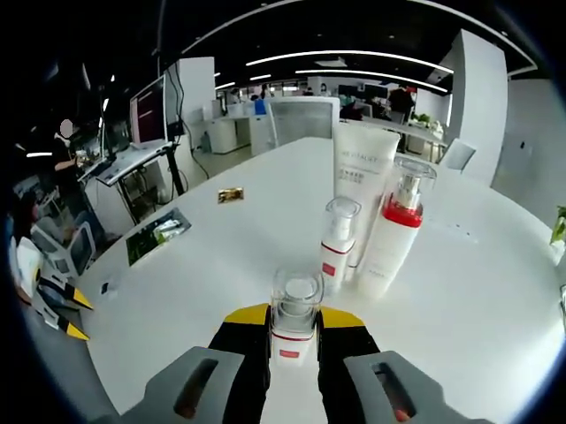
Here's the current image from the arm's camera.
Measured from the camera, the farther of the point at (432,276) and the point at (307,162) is the point at (307,162).
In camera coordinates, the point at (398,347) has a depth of 15 cm.
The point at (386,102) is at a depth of 346 cm.
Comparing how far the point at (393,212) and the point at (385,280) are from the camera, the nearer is the point at (393,212).
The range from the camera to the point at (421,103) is 337 cm.
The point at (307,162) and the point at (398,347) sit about 57 cm from each other.
